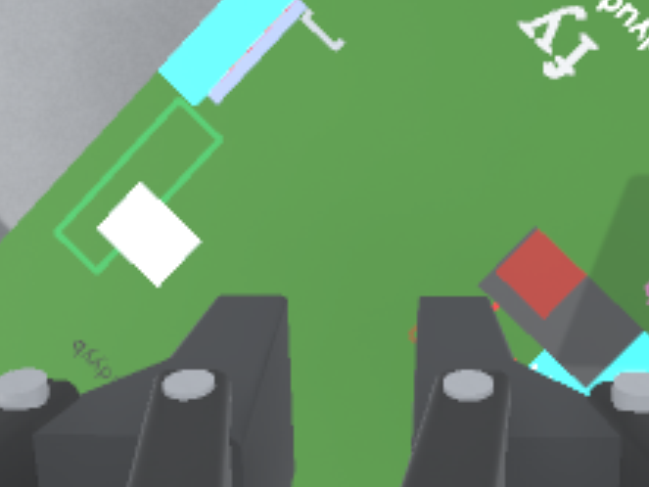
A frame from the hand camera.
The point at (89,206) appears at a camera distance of 15.5cm.
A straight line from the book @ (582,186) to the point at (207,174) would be 5.2cm long.
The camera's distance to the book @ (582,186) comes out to 14.2cm.
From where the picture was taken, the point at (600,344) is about 14.5cm away.
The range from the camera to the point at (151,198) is 15.3cm.
